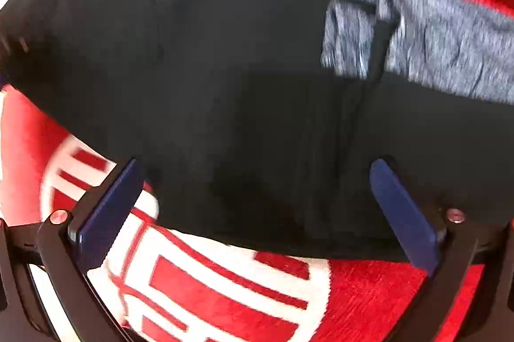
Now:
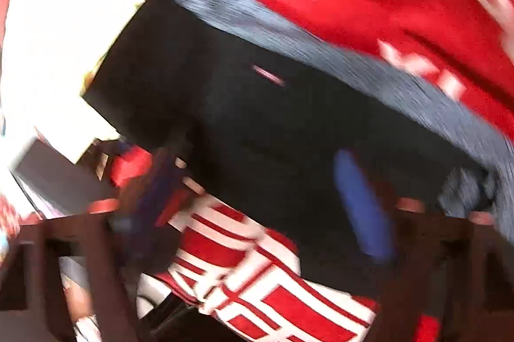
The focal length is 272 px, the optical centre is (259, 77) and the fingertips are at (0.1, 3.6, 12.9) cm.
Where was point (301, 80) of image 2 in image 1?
out of view
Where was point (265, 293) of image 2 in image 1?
[150, 272]
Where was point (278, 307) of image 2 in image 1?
[171, 291]
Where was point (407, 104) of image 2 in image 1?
out of view
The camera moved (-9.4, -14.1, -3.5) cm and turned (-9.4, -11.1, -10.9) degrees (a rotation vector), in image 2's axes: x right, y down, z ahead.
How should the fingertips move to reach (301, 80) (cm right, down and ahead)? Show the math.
In image 1: out of view, so can't triangulate
Depth ≈ 24.6 cm
Right of the camera = (x - centre x) · depth / focal length = (301 - 259) · 24.6 / 272 = 3.8 cm
Down from the camera = (y - centre y) · depth / focal length = (80 - 77) · 24.6 / 272 = 0.3 cm
From the fingertips = (right, down, depth) - fingertips = (3.8, 0.3, 24.6) - (0.1, 3.6, 12.9) = (3.7, -3.3, 11.7) cm
If I closed now, would that point be between the fingertips? no
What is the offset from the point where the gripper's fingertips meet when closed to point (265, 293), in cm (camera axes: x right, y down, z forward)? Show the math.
In image 1: (150, 272)
Lens distortion: too large to triangulate
Depth ≈ 23.7 cm
Right of the camera ≈ 0.6 cm
Down from the camera ≈ 24.6 cm
From the fingertips = (right, down, depth) - fingertips = (0.6, 24.6, 23.7) - (0.1, 3.6, 12.9) = (0.5, 21.0, 10.8) cm
If I closed now, would that point be between the fingertips? no
